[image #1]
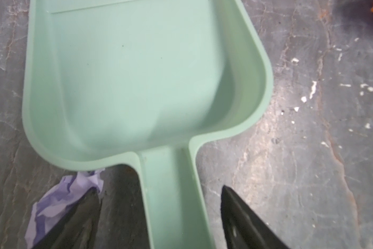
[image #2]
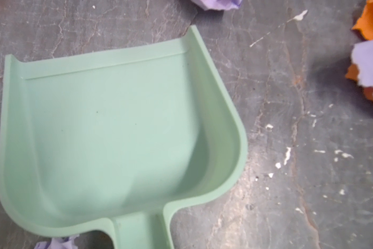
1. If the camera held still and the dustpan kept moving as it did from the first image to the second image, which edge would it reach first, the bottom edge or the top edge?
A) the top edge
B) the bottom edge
B
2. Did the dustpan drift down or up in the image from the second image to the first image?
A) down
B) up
B
